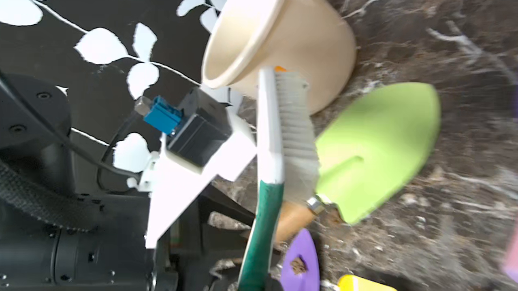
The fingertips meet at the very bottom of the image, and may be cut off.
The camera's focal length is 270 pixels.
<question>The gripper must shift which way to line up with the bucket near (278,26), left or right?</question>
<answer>Right.</answer>
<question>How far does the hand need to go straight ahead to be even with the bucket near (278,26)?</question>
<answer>0.284 meters.</answer>
